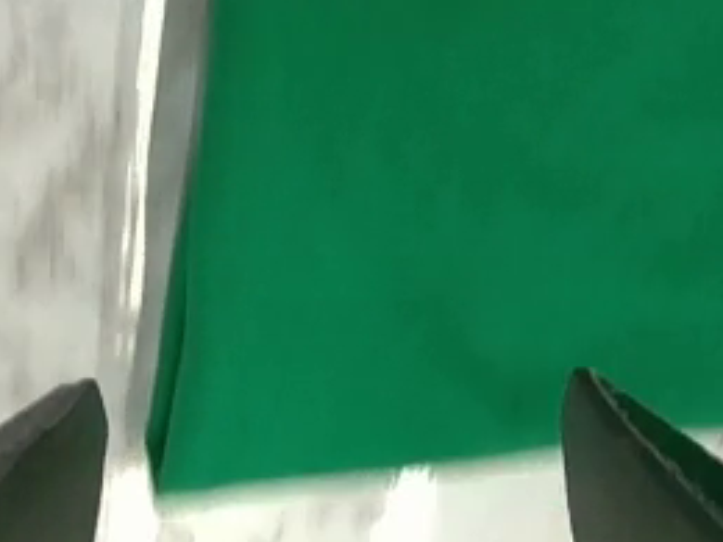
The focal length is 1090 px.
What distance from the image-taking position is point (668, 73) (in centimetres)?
30.8

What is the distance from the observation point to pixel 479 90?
0.940 ft

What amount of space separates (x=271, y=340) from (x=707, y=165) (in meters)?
0.15

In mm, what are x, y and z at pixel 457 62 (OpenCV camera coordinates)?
(25, -53, 279)

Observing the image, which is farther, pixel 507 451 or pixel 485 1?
pixel 507 451

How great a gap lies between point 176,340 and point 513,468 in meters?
0.15

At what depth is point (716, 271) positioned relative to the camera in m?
0.35

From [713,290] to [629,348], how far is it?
0.110 feet

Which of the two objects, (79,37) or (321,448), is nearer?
(79,37)

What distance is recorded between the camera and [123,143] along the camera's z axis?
26.1cm

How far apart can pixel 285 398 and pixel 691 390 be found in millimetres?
152

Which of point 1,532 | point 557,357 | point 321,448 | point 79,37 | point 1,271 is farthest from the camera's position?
point 557,357

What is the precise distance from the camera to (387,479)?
14.10 inches

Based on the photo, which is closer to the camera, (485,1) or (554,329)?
(485,1)

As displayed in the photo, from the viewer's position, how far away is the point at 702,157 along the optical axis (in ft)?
1.08

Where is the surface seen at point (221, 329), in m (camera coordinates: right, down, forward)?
(-0.036, 0.015, 0.277)

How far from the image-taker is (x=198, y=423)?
0.29 m

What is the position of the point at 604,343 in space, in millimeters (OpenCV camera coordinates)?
(76, 23, 343)

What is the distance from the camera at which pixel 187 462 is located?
29.5 cm

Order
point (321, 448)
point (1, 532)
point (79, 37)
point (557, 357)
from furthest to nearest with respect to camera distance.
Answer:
point (557, 357) → point (321, 448) → point (79, 37) → point (1, 532)

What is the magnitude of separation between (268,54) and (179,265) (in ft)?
0.19

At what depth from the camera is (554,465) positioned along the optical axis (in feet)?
1.28

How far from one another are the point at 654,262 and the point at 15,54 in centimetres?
19.9
